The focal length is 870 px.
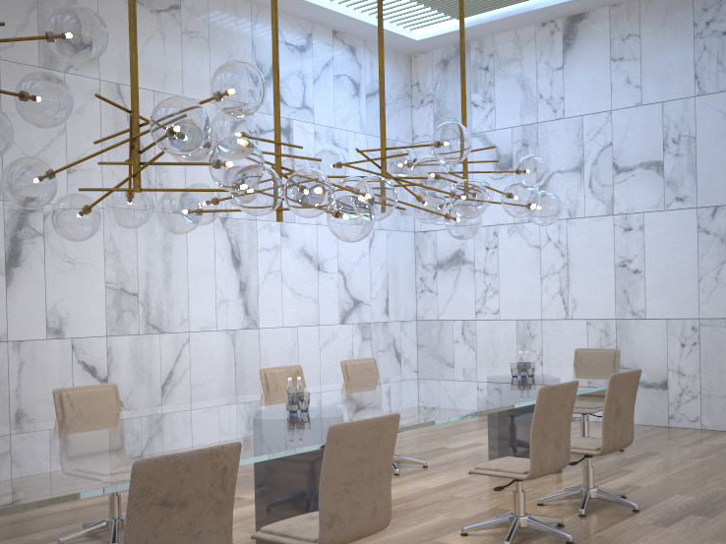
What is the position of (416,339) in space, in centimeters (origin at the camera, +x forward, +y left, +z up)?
(1233, -76, -96)

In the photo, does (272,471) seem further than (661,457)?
No

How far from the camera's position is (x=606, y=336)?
34.3ft

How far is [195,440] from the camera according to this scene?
14.7 feet

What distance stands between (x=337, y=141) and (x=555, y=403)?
660cm

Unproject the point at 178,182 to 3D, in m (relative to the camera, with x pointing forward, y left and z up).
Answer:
(9.31, 1.94, 0.94)

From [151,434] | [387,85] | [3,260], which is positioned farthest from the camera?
[387,85]

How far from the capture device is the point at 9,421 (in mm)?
7776

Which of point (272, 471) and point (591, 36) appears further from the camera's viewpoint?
point (591, 36)

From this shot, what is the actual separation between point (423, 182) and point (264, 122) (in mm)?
4233

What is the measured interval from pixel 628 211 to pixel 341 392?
17.1ft

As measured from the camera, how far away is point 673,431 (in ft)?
31.5

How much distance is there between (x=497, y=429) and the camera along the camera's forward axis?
7.52 meters

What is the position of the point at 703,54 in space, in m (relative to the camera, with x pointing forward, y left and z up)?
(9.78, -3.80, 2.42)

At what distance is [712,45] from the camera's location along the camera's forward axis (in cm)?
971

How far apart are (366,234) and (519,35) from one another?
7140 millimetres

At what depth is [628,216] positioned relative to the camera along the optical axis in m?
10.3

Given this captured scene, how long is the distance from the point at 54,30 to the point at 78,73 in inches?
179

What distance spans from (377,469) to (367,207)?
64.1 inches

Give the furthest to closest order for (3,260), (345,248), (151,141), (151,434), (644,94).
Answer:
(345,248), (644,94), (151,141), (3,260), (151,434)

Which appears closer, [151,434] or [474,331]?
[151,434]

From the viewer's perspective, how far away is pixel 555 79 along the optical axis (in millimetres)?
10977

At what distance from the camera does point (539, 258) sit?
11078 mm
